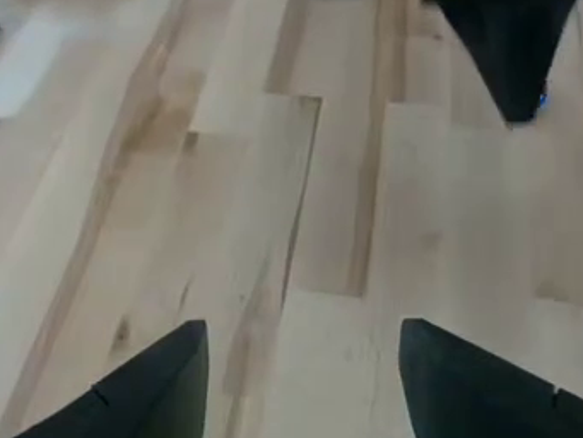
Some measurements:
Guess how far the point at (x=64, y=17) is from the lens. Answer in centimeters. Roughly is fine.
About 47 centimeters
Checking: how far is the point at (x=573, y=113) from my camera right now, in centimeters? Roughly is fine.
About 38 centimeters
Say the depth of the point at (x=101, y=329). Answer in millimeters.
About 296 millimeters
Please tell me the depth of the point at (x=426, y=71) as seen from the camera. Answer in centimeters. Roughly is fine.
About 41 centimeters
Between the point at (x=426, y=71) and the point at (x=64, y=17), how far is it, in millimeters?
About 304 millimeters
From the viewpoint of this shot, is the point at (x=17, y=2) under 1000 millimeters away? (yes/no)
Yes
